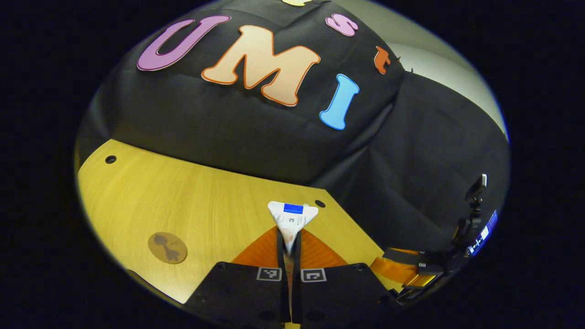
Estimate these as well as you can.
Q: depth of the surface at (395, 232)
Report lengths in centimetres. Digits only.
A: 67
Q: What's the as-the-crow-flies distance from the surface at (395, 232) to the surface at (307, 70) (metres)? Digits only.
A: 1.08
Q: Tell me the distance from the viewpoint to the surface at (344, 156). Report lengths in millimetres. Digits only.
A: 796
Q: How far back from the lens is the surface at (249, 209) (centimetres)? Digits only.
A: 40
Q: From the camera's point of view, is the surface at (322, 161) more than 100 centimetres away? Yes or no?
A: no
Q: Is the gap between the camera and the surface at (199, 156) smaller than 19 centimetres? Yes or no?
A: no
